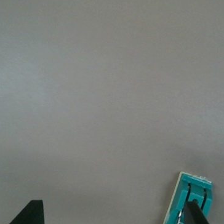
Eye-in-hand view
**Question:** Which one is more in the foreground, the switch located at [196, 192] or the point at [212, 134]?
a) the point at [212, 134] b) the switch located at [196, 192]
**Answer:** b)

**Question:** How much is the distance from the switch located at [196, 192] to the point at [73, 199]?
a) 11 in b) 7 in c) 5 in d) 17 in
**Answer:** b)

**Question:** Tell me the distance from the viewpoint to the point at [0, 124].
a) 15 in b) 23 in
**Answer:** a)

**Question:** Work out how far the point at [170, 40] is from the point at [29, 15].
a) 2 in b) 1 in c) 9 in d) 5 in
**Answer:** c)

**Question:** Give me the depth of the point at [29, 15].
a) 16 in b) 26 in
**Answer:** a)

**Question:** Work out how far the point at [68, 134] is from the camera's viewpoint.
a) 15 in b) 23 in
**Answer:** a)

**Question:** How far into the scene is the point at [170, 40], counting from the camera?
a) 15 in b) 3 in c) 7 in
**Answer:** a)

